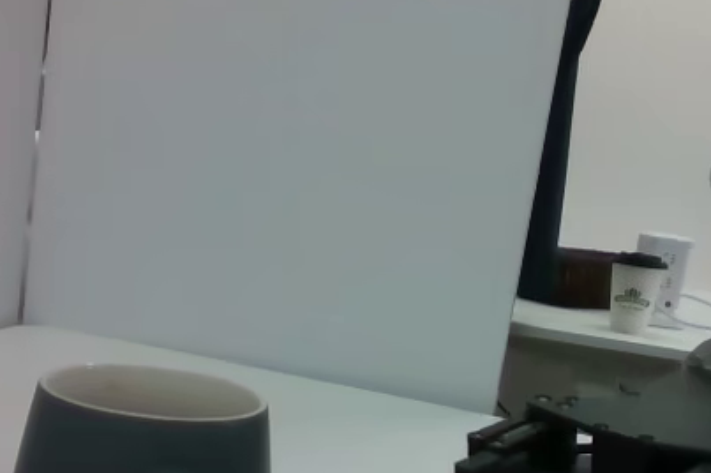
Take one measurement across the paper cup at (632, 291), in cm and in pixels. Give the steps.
Physical size ~ 7.9 cm
Opposite edges: (611, 285), (655, 299)
Size in the image = sqrt((655 - 611)**2 + (299 - 285)**2) = 46 px
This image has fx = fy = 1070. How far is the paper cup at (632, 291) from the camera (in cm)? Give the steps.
Distance from the camera = focal length * physical size / size in the image = 1070 * 7.9 / 46 = 183.8 cm
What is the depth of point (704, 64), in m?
1.907
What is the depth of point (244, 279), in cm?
92.5
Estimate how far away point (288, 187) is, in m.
0.902
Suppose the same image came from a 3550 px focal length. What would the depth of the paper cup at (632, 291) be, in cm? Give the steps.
Distance from the camera = focal length * physical size / size in the image = 3550 * 7.9 / 46 = 609.7 cm
